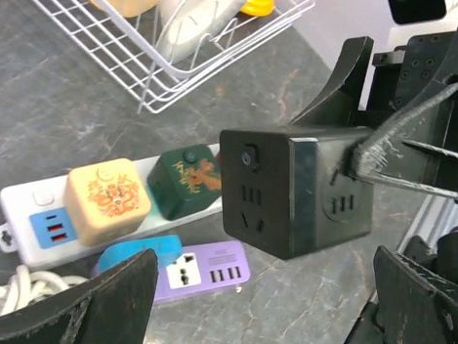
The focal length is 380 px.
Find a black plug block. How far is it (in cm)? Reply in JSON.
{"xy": [293, 203], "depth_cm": 17.0}
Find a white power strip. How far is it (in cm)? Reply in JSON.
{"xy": [21, 200], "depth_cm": 33.9}
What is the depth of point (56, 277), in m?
0.318
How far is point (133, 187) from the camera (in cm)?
33.7
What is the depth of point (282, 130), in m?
0.178
